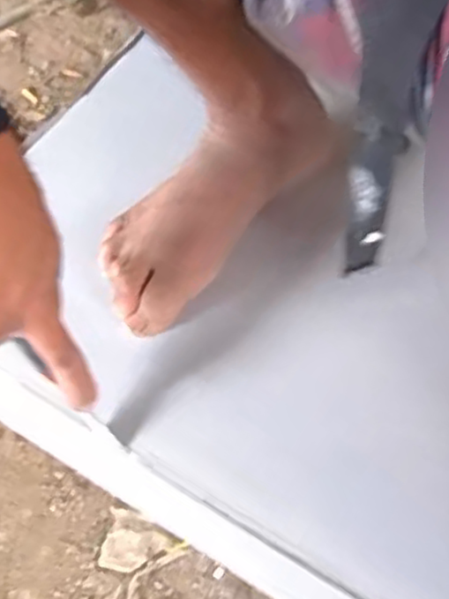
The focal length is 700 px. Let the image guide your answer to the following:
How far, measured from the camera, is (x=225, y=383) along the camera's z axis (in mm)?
471

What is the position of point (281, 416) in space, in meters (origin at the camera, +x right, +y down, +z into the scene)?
(0.038, 0.079, 0.459)

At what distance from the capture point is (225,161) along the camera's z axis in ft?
1.549

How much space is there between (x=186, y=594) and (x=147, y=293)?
1.109 ft

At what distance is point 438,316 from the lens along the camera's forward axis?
463mm

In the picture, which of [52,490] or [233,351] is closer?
[233,351]

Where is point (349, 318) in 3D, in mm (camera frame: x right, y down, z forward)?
(86, 14, 481)

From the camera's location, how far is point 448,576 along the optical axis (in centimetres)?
38.9

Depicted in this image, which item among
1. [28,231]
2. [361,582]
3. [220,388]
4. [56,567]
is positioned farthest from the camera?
[56,567]

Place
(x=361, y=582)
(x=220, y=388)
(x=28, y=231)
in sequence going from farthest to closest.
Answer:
(x=220, y=388), (x=361, y=582), (x=28, y=231)

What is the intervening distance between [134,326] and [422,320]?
0.196 m

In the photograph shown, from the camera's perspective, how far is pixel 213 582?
2.157 feet

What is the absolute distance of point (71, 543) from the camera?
674 mm

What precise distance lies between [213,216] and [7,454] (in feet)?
1.349

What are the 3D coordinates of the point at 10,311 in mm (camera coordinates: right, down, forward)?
(-109, 7, 352)

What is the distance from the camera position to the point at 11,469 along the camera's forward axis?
728 millimetres

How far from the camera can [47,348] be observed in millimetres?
375

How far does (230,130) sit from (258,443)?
205mm

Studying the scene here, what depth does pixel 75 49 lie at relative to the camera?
1.088 m

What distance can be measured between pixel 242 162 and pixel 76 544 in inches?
16.57

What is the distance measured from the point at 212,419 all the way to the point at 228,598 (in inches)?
11.15

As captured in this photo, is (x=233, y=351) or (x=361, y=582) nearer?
(x=361, y=582)

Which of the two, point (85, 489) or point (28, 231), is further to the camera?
point (85, 489)
